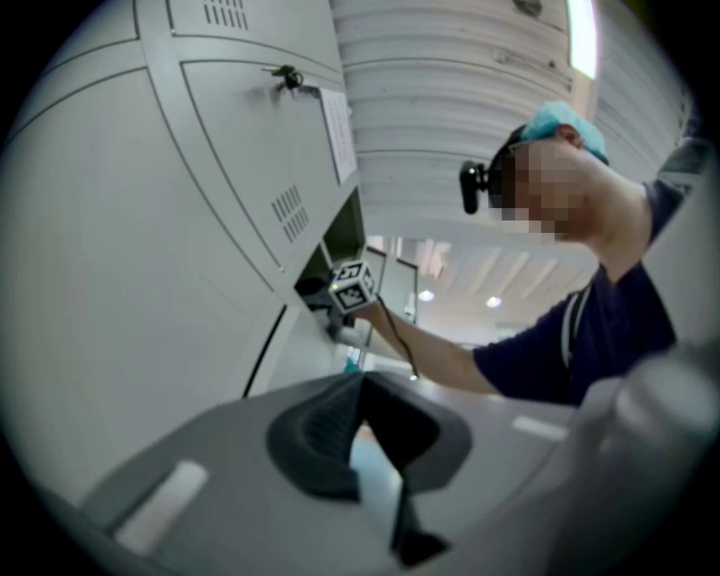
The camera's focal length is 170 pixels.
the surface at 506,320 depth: 17 ft.
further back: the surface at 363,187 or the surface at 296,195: The surface at 363,187.
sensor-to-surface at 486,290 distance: 16 ft.
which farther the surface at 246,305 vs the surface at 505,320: The surface at 505,320.
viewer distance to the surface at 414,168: 4 ft.
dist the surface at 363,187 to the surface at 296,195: 5 ft.
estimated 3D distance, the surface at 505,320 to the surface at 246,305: 25 ft.
